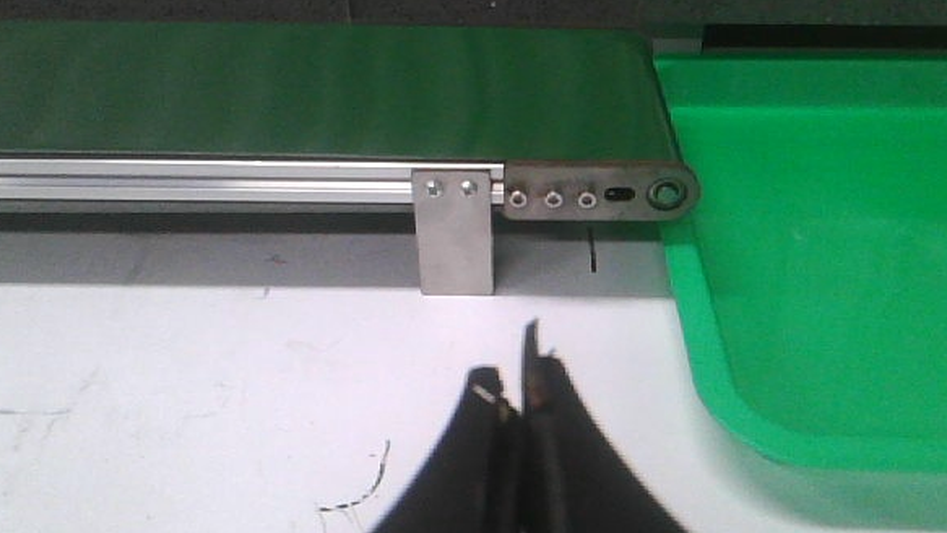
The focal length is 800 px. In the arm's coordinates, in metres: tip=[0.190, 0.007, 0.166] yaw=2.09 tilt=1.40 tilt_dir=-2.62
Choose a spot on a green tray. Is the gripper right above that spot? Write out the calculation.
Green tray: pixel (864, 241)
Where the gripper would land: below the picture
Offset right in the picture ≈ 0.174 m
Offset up in the picture ≈ 0.256 m
Picture right, in the arm's axes = (cos(yaw), sin(yaw)) = (cos(2.09), sin(2.09)) = (-0.496, 0.868)
Picture up, in the arm's axes = (-sin(yaw), cos(yaw)) = (-0.868, -0.496)
Move = offset right × picture right + offset up × picture up = 0.174 × (-0.496, 0.868) + 0.256 × (-0.868, -0.496) = (-0.309, 0.024) m
New position = tip + move = (0.190, 0.007) + (-0.309, 0.024) = (-0.119, 0.031) m
Distance to move = √((-0.309)² + 0.024²) = 0.310 m
Lined up (within 0.02 m)? 0.310 ≥ 0.02, so no
